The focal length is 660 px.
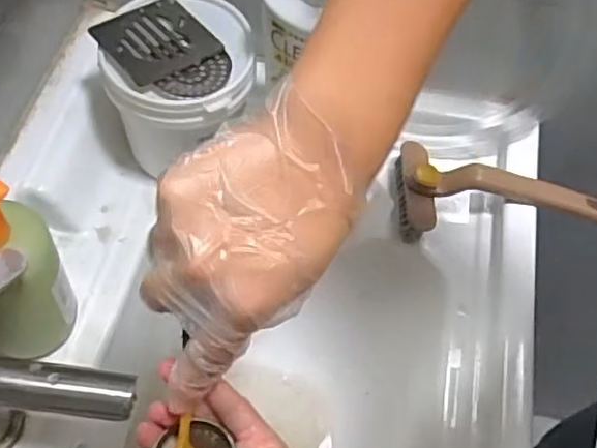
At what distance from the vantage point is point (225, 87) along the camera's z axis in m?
0.518

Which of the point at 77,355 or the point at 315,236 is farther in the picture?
the point at 77,355

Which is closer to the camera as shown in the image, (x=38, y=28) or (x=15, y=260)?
(x=15, y=260)

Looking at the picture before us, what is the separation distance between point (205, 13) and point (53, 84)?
0.154 metres

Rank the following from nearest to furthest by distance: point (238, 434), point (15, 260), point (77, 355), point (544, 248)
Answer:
point (238, 434) → point (15, 260) → point (77, 355) → point (544, 248)

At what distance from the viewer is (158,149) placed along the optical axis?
56.7 centimetres

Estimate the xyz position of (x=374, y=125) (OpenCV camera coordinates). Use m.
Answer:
(0.030, -0.039, 0.265)

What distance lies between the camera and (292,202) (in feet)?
0.864

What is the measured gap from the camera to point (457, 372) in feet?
1.850

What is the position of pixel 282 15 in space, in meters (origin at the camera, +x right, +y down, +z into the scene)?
(-0.012, -0.150, 0.477)

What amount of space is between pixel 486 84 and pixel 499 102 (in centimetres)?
2.2

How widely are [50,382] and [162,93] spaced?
23.4 centimetres

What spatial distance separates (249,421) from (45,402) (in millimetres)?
141

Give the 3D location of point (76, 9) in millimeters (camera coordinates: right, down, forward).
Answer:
(-217, -208, 642)

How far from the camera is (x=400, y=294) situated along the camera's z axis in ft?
1.958

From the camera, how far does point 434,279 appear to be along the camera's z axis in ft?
1.906

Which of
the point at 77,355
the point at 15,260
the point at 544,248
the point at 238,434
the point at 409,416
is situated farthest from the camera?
the point at 544,248

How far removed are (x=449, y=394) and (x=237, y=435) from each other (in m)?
0.290

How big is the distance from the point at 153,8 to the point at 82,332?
0.905 feet

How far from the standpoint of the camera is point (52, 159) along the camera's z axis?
564 mm

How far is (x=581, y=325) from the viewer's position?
0.733m

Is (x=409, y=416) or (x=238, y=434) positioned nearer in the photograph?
(x=238, y=434)

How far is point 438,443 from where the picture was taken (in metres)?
0.561
